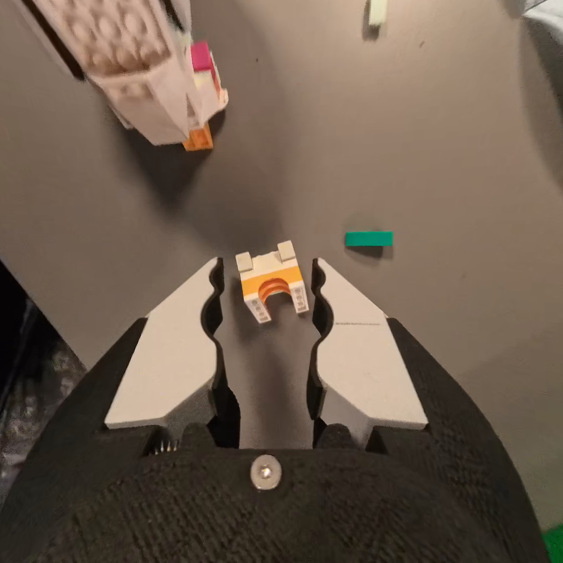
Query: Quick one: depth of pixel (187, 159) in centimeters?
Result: 15.6 centimeters
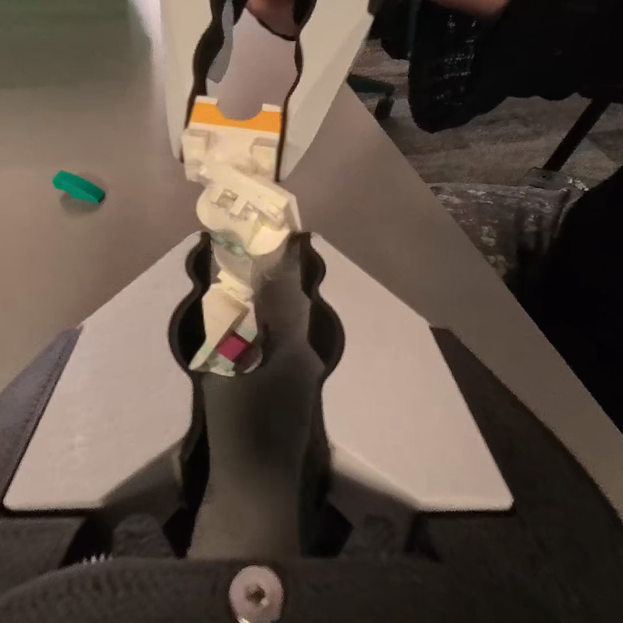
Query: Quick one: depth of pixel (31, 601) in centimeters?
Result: 4.9 centimeters
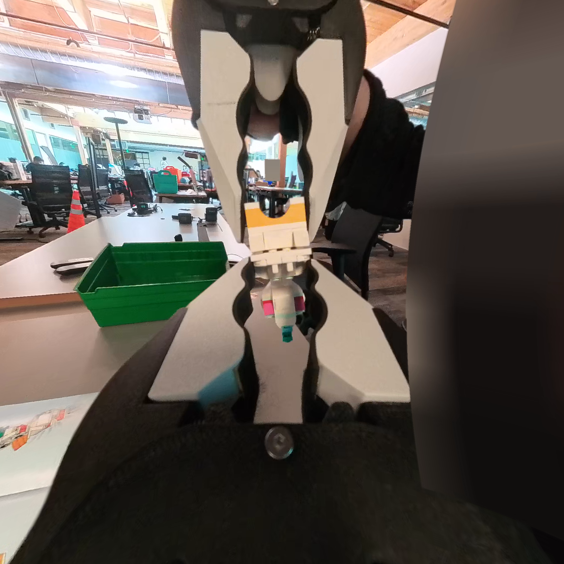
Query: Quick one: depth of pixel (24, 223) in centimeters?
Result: 363.7 centimeters
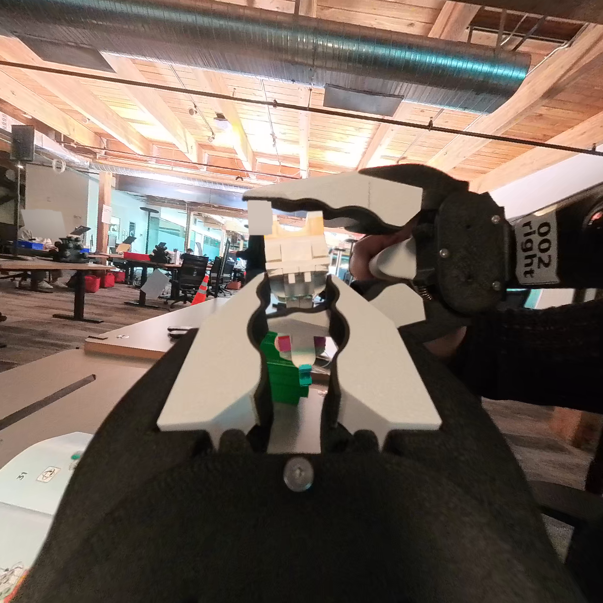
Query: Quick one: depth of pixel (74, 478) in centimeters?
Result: 5.3 centimeters
